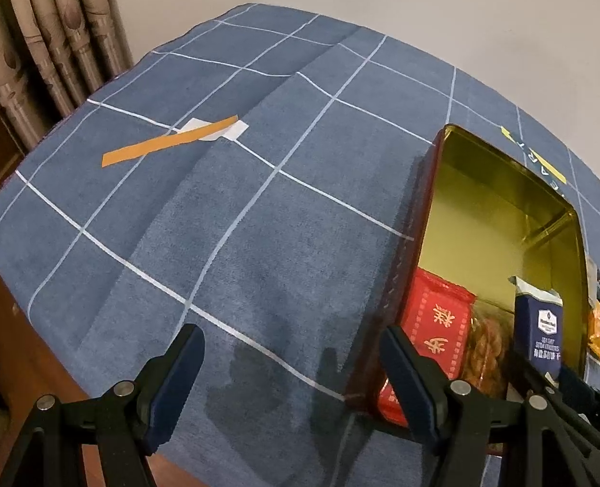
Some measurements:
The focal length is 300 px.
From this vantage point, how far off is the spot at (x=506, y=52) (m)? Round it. 0.30 m
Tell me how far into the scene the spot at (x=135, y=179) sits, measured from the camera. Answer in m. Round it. 0.22 m
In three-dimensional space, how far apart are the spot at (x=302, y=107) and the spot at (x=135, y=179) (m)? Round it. 0.17 m
